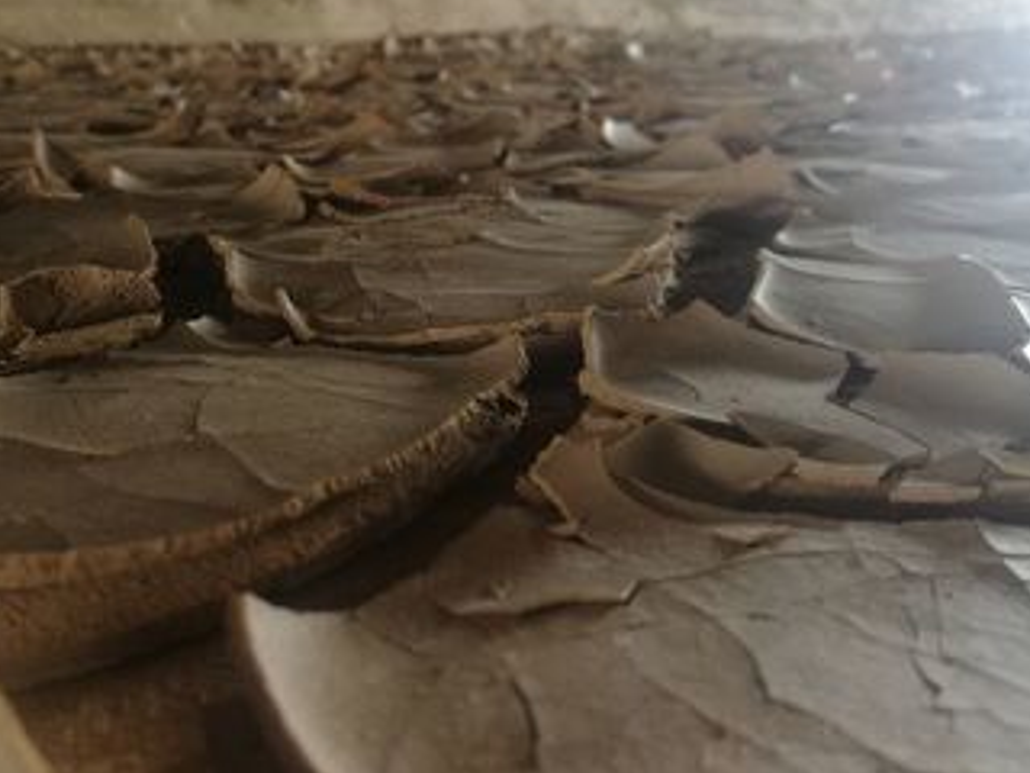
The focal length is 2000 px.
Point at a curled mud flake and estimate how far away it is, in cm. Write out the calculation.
Position in the image: (75, 297)
Endpoints: (1, 307), (156, 291)
Size in the image = √((156 - 1)² + (307 - 291)²) = 156 px
Physical size ≈ 5.5 cm
Distance from the camera = focal length × physical size / size in the image = 2000 × 5.5 / 156 = 70.5 cm
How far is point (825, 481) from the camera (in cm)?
58.6
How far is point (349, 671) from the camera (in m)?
0.508
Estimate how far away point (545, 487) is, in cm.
58.4
